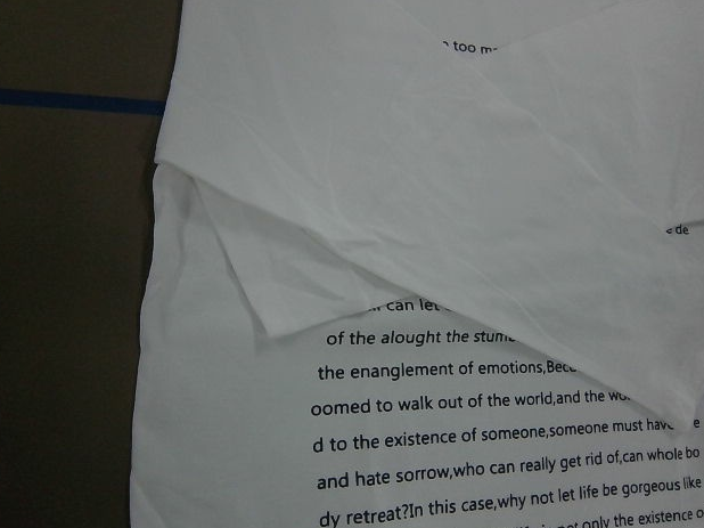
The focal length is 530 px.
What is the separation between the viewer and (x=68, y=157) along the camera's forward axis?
12.73 inches

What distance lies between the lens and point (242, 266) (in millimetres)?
341

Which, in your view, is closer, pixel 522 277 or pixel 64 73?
pixel 64 73

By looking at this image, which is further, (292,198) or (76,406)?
(292,198)

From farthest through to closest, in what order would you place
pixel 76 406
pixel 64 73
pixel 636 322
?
pixel 636 322
pixel 64 73
pixel 76 406

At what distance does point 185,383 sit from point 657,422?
354 mm

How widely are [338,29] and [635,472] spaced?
397 mm

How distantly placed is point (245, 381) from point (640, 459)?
303mm

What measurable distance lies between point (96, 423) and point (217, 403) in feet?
0.225

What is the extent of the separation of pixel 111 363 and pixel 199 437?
69 millimetres

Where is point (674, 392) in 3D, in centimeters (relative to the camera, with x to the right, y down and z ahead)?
(25.3, 10.1, 41.5)

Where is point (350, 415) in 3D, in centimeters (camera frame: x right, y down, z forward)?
(-0.1, 9.9, 34.6)

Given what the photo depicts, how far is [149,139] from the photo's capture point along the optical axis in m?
0.339

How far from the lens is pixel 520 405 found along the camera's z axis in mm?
381

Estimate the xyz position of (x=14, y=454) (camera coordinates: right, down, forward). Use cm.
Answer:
(-18.8, 10.6, 29.2)

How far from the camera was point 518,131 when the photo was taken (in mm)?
416

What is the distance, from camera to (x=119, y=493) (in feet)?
0.996

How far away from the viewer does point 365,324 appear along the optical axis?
0.357 m

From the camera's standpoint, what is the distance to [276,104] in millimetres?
365

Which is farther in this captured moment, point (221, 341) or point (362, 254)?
point (362, 254)

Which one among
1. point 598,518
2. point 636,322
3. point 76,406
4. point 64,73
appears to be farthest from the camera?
point 636,322

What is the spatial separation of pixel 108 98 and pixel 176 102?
0.134 ft

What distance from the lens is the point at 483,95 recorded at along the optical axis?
412 millimetres
